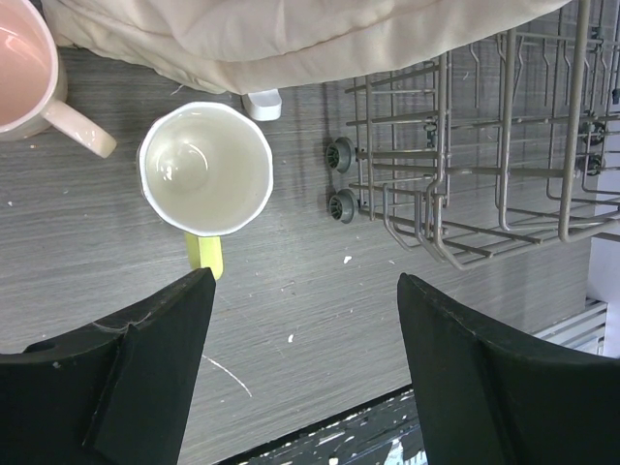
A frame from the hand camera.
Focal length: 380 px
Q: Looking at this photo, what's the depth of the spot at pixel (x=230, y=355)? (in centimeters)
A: about 38.1cm
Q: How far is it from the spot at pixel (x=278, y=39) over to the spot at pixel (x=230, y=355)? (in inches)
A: about 12.3in
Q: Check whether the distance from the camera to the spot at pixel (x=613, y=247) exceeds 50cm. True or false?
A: true
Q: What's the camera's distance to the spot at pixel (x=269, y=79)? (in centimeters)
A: about 18.7cm
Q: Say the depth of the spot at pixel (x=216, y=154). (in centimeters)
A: about 31.5cm
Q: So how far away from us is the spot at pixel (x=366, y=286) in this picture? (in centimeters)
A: about 44.7cm
